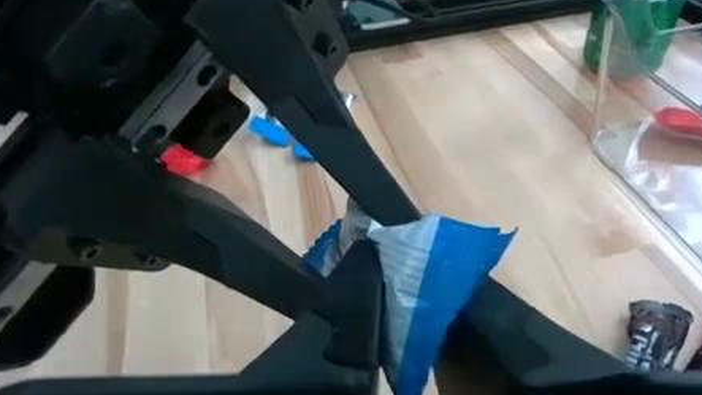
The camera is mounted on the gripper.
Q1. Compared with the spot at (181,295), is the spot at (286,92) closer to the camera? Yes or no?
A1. Yes.

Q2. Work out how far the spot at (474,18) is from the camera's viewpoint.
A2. Roughly 52.1 cm.

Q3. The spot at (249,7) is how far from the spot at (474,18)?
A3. Roughly 46.1 cm.

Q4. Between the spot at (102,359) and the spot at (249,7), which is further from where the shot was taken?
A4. The spot at (102,359).

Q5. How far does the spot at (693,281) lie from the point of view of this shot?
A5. Roughly 27.8 cm.

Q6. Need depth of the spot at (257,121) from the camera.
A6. Roughly 40.2 cm.

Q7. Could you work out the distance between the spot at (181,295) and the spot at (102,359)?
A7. Roughly 5.0 cm.

